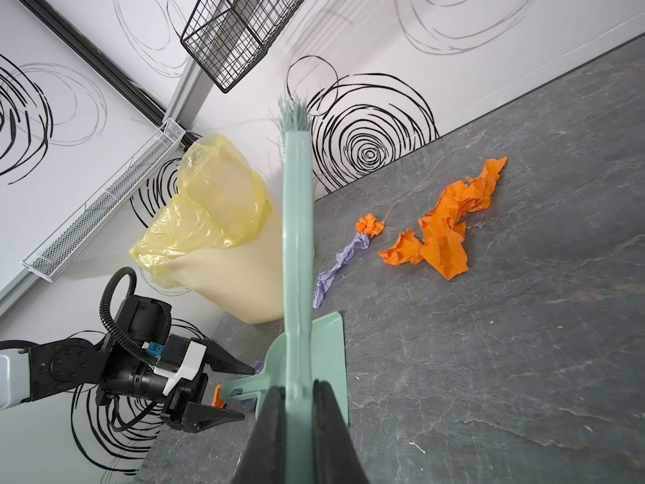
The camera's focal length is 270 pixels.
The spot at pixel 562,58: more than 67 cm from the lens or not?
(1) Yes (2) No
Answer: 2
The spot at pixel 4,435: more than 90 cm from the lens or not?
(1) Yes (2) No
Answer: 2
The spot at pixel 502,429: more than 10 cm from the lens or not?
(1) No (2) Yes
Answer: 2
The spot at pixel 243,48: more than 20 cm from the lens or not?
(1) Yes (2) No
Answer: 1
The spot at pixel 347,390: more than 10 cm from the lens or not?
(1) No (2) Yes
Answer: 2
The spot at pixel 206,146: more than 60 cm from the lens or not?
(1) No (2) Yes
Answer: 1
